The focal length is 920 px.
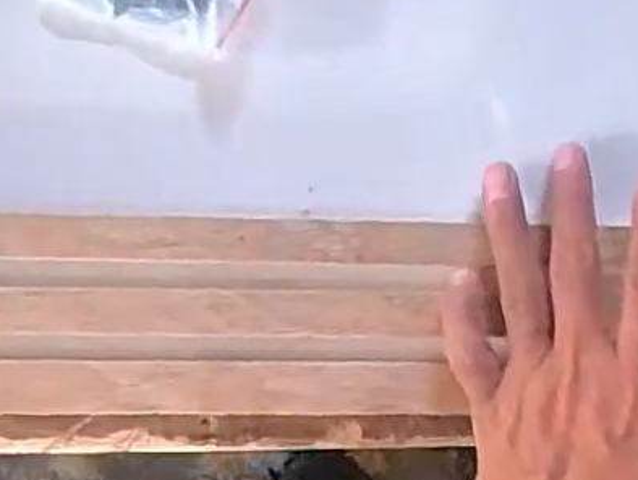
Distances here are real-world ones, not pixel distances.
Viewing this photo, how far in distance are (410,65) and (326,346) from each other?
0.124 m

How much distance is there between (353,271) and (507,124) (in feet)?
0.313

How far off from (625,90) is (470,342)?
13.3cm

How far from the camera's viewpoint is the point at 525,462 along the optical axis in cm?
34.7

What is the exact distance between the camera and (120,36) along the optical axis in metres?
0.361

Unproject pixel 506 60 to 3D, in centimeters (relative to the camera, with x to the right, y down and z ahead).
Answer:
(8.1, -7.7, 39.8)

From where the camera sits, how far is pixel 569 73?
1.307 ft

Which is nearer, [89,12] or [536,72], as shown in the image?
[89,12]

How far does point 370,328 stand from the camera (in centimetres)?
37.5

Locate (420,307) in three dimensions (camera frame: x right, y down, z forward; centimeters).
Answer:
(4.1, 2.7, 37.6)

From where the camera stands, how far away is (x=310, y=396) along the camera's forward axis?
0.370 meters

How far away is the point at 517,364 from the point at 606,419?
0.132ft

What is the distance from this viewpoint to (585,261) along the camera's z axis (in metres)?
0.355

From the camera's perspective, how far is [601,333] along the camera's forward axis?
0.343m

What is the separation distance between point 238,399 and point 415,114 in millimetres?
140

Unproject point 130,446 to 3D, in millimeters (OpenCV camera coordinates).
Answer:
(-80, 87, 392)

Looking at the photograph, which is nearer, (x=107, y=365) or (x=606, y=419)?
(x=606, y=419)

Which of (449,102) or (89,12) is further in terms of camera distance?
(449,102)

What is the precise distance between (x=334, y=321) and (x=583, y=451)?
10.6 cm

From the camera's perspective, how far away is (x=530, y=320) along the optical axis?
35.6cm

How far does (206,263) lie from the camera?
1.201 ft
